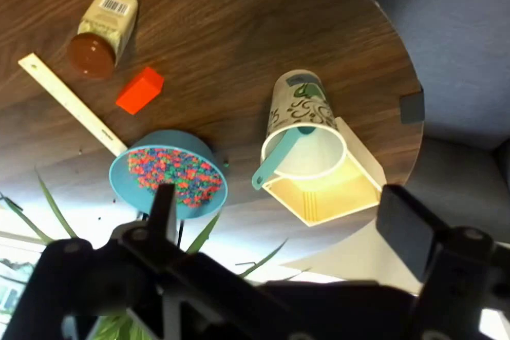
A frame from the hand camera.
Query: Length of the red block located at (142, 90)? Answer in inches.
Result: I make the red block located at (142, 90) about 2.5 inches.
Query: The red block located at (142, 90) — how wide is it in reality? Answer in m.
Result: I'd put it at 0.033 metres.
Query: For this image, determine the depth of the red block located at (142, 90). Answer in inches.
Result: Looks like 18.5 inches.
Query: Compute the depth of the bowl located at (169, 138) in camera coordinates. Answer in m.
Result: The bowl located at (169, 138) sits about 0.517 metres away.
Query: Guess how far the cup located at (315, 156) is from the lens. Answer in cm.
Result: Roughly 43.9 centimetres from the viewpoint.
